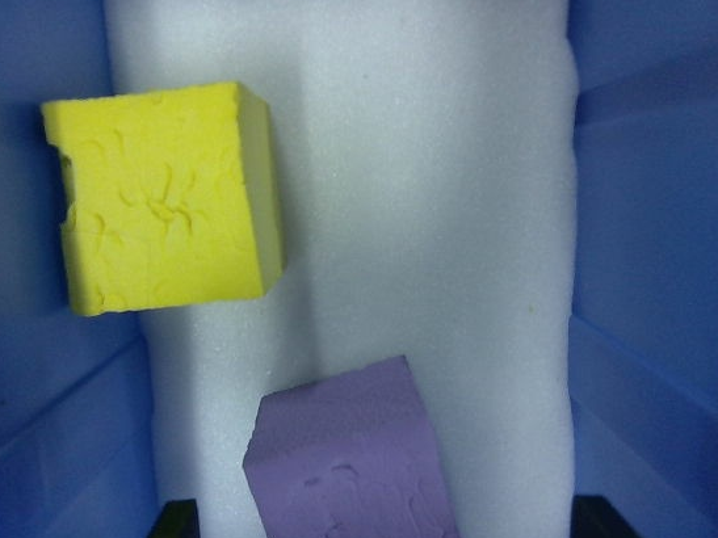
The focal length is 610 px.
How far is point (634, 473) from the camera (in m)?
0.192
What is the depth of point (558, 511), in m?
0.234
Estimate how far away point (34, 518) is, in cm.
15.4
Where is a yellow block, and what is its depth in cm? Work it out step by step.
Position in the image: (159, 196)
Edges: (153, 92), (177, 306)
Size in pixels = sqrt((177 - 153)**2 + (306 - 92)**2) = 215 px
Real size ~ 5.7 cm
Depth = focal length * real size / size in pixels = 610 * 5.7 / 215 = 16.2 cm
